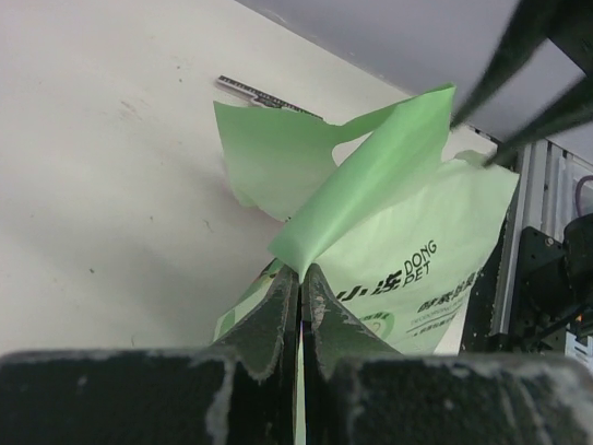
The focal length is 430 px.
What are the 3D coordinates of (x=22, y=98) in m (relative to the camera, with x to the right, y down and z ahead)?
(-0.300, -0.135, 0.468)

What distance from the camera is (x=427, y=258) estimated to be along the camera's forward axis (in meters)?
0.21

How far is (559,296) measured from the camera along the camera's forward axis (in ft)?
1.57

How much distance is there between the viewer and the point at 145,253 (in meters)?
0.42

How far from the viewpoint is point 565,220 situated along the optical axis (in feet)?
2.02

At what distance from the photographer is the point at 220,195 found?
18.85 inches

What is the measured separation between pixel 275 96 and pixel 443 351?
1.255 feet

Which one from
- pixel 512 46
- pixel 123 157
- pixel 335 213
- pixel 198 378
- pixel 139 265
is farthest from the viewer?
pixel 123 157

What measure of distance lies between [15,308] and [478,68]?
678mm

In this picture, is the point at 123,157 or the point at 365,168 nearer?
the point at 365,168

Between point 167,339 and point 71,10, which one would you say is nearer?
point 167,339

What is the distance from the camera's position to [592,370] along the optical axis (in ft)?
1.64

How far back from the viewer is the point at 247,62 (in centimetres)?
59.4

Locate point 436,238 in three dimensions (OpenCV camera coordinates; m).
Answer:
(0.070, 0.008, 0.212)

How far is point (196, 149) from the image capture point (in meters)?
0.50

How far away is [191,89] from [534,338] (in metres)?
0.51

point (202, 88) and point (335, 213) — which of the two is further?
point (202, 88)

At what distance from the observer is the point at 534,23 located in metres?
0.20

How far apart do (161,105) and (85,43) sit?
130 millimetres

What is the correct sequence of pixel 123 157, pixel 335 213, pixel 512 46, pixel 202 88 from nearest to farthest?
pixel 335 213
pixel 512 46
pixel 123 157
pixel 202 88

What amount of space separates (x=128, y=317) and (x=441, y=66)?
588mm

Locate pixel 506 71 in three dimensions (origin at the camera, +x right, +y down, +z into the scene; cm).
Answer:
(11.4, -8.2, 22.7)

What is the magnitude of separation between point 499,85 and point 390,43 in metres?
0.50
